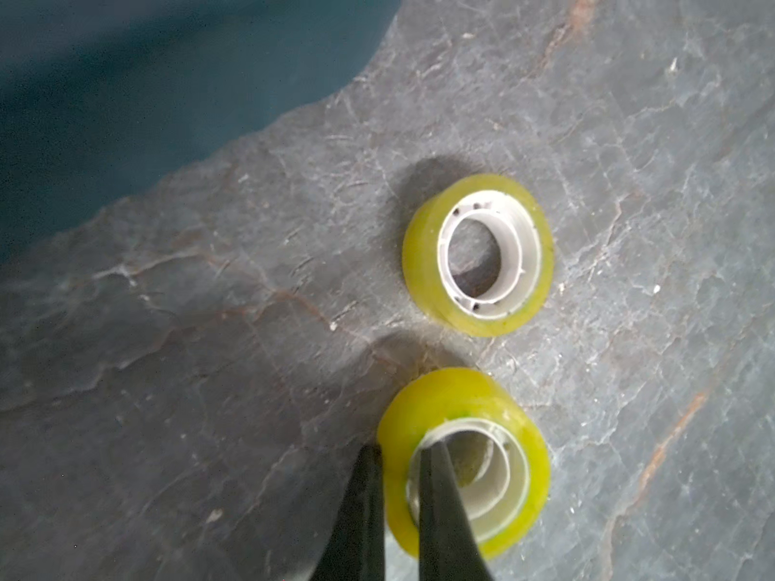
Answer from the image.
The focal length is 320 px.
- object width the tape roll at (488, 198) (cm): 5
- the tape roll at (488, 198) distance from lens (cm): 10
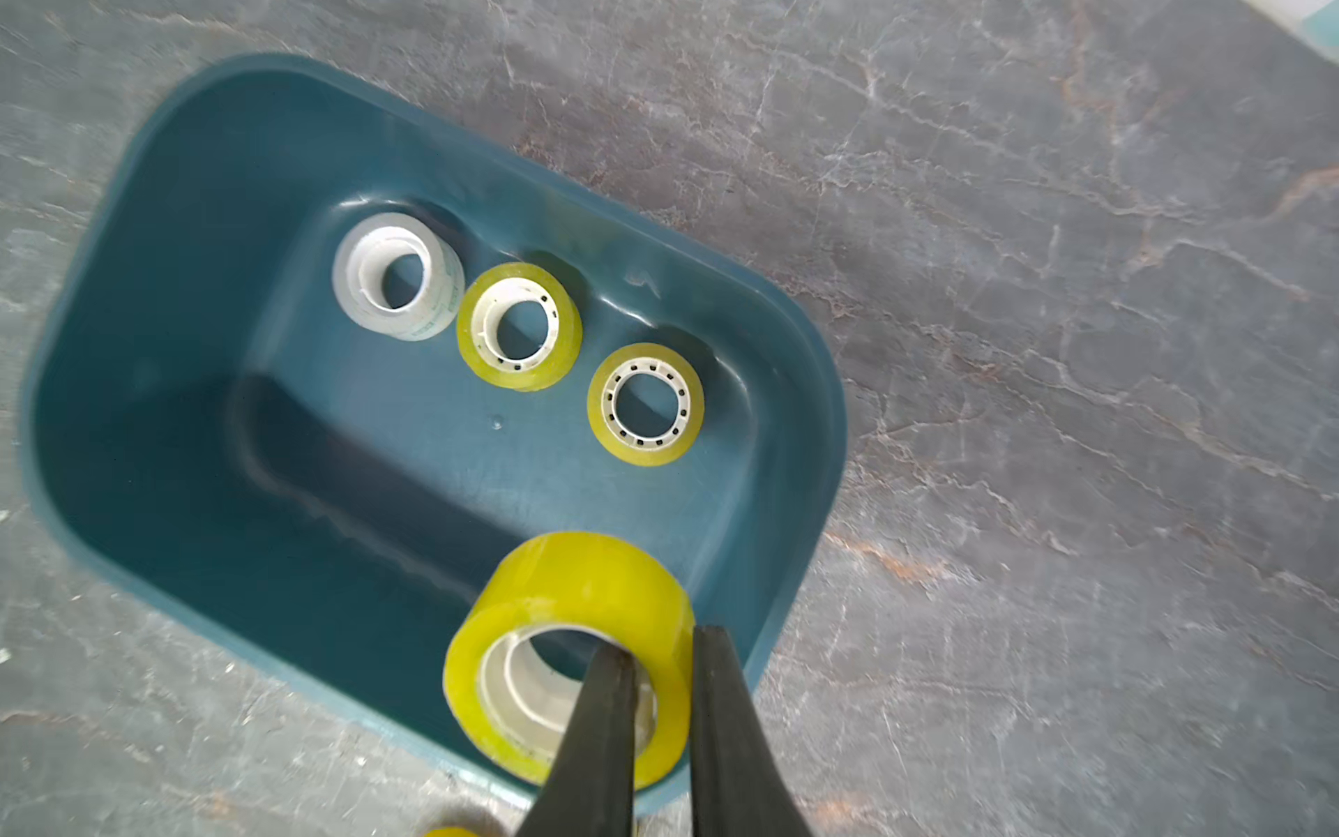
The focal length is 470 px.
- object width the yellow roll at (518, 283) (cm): 5
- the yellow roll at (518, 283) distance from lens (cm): 19
